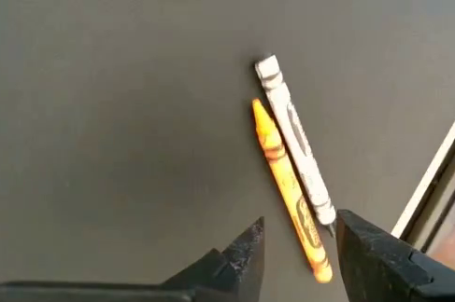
<question>sideways + vertical offset from gripper axis to the white-wrapped crayon at 296,140
[millimeters] A rough figure will do.</question>
<answer>3 right and 24 up</answer>
<question>how far ahead along the gripper direction is the white-wrapped crayon at 296,140
[millimeters] A rough figure will do.</question>
<answer>29</answer>
<question>If the hand keeps moving straight where it points, how far until the fingertips are level with the orange crayon at 289,190? [millimeters] A rough figure will do.</question>
<answer>22</answer>
<question>Gripper frame: the orange crayon at 289,190's up/down offset from the tool axis? [millimeters] A rough figure will do.</question>
<answer>3 up</answer>
